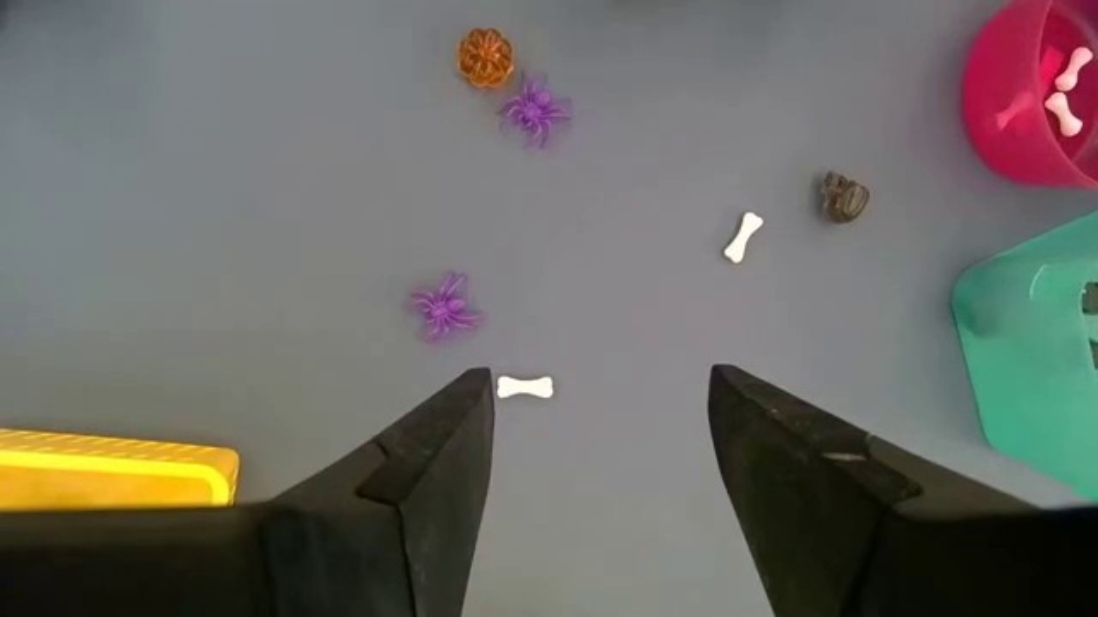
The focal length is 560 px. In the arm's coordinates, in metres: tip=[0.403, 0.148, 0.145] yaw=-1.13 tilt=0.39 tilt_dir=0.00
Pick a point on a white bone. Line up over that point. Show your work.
White bone: at (527, 389)
Going straight down, the gripper lands at: (515, 344)
Offset right in the image ≈ 0.006 m
Offset up in the image ≈ -0.020 m
Image right, in the arm's axes = (cos(yaw), sin(yaw)) = (cos(-1.13), sin(-1.13)) = (0.427, -0.904)
Image up, in the arm's axes = (-sin(yaw), cos(yaw)) = (0.904, 0.427)
Move = offset right * image right + offset up * image up = 0.006 * (0.427, -0.904) + (-0.020) * (0.904, 0.427) = (-0.016, -0.014) m
Goal = tip + move = (0.403, 0.148) + (-0.016, -0.014) = (0.387, 0.134) m
Length of the move = sqrt((-0.016)^2 + (-0.014)^2) = 0.021 m
Lined up to begin with (within 0.02 m)? 0.021 >= 0.02, so no
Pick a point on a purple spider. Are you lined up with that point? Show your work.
Purple spider: at (443, 305)
Going straight down, the gripper lands at: (515, 344)
Offset right in the image ≈ -0.032 m
Offset up in the image ≈ 0.017 m
Image right, in the arm's axes = (cos(yaw), sin(yaw)) = (cos(-1.13), sin(-1.13)) = (0.427, -0.904)
Image up, in the arm's axes = (-sin(yaw), cos(yaw)) = (0.904, 0.427)
Move = offset right * image right + offset up * image up = -0.032 * (0.427, -0.904) + 0.017 * (0.904, 0.427) = (0.002, 0.036) m
Goal = tip + move = (0.403, 0.148) + (0.002, 0.036) = (0.405, 0.184) m
Length of the move = sqrt(0.002^2 + 0.036^2) = 0.036 m
Lined up (within 0.02 m)? 0.036 >= 0.02, so no
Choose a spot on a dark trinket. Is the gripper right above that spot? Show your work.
Dark trinket: at (841, 197)
Going straight down, the gripper lands at: (515, 344)
Offset right in the image ≈ 0.157 m
Offset up in the image ≈ 0.071 m
Image right, in the arm's axes = (cos(yaw), sin(yaw)) = (cos(-1.13), sin(-1.13)) = (0.427, -0.904)
Image up, in the arm's axes = (-sin(yaw), cos(yaw)) = (0.904, 0.427)
Move = offset right * image right + offset up * image up = 0.157 * (0.427, -0.904) + 0.071 * (0.904, 0.427) = (0.131, -0.112) m
Goal = tip + move = (0.403, 0.148) + (0.131, -0.112) = (0.534, 0.036) m
Length of the move = sqrt(0.131^2 + (-0.112)^2) = 0.172 m
Lined up (within 0.02 m)? 0.172 >= 0.02, so no
